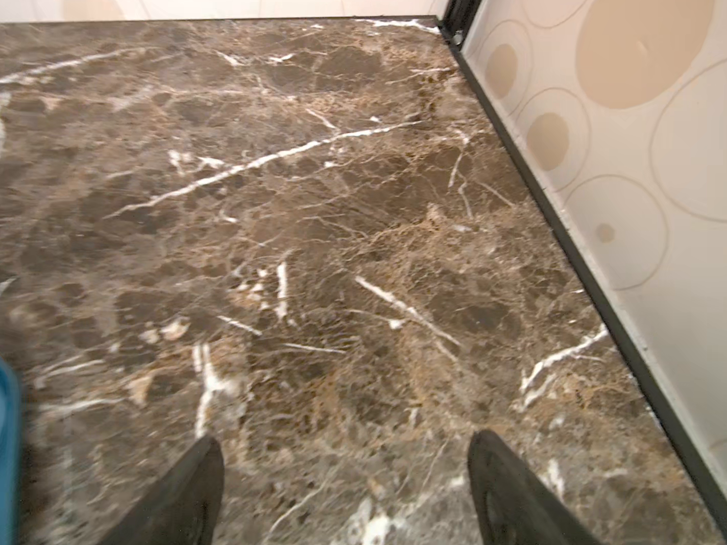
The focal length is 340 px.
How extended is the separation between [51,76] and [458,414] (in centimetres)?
41.4

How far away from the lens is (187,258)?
0.23 metres

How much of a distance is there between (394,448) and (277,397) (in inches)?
2.96

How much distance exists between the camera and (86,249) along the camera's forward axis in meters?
0.22

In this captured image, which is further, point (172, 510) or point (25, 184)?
point (25, 184)

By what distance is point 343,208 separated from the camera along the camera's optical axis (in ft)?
0.90

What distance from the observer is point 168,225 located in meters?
0.24

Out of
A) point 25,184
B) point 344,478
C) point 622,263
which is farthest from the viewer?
point 622,263

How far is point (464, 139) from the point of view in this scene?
33.2 cm

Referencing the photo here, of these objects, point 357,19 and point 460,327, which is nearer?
point 460,327

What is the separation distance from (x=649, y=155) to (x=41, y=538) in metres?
0.47

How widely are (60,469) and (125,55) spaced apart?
321 mm

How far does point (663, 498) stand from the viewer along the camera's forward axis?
0.742ft

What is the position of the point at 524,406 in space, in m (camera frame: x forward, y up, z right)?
(0.234, -0.082, 0.104)

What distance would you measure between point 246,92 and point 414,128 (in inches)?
6.39

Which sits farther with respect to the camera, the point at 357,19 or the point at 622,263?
the point at 357,19

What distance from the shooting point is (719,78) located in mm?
246

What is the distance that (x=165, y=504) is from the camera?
0.225 feet

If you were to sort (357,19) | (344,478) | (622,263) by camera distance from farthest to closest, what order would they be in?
(357,19), (622,263), (344,478)

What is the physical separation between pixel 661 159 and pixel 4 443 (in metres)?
0.47

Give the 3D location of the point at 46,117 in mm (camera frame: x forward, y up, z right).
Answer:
(261, 118, -257)

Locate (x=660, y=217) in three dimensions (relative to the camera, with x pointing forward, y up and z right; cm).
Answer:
(29.6, 4.4, 24.6)

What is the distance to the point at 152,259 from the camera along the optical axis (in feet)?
0.75
